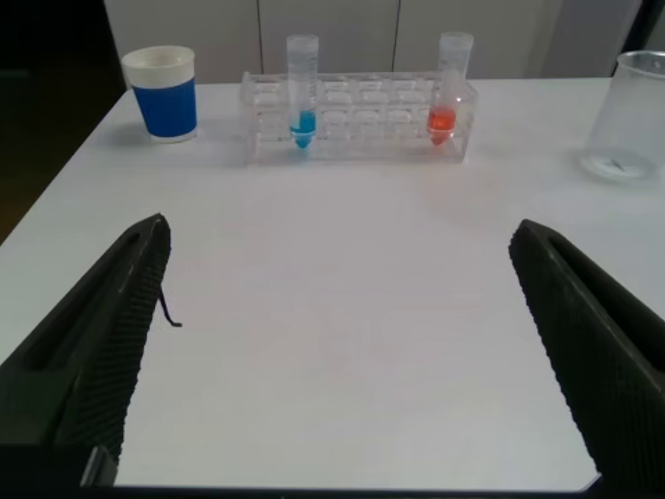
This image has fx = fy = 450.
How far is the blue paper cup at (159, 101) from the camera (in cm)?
50.6
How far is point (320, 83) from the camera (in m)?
0.483
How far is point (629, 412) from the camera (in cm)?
7.3
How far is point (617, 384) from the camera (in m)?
0.076
